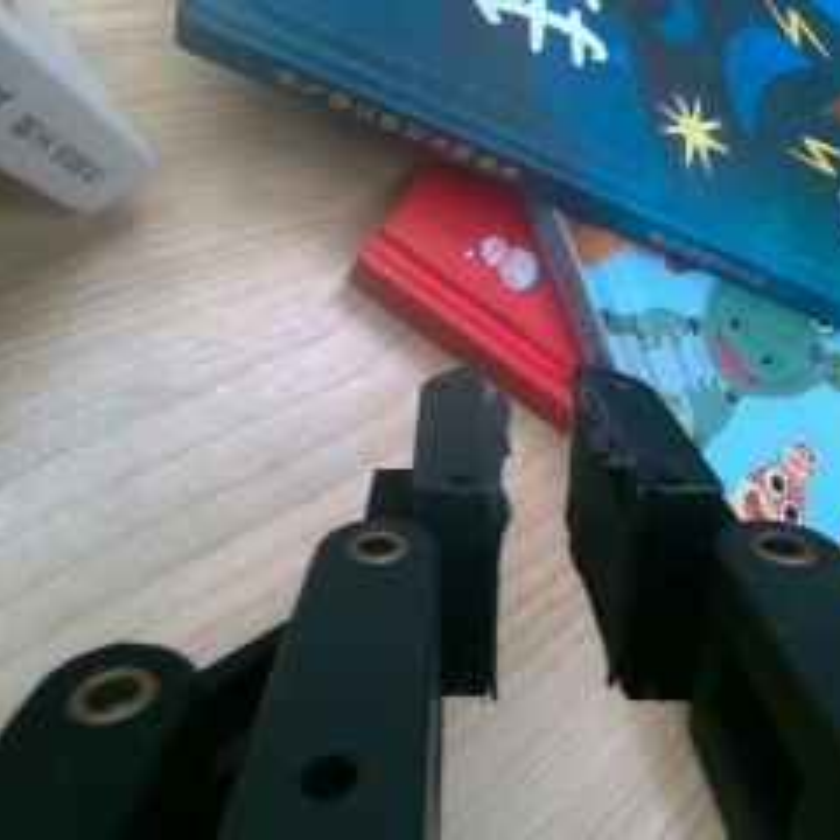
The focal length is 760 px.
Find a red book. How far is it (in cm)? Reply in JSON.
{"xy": [446, 267], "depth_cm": 15.0}
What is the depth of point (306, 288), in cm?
15.0
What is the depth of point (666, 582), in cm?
8.0
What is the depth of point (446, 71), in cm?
14.2
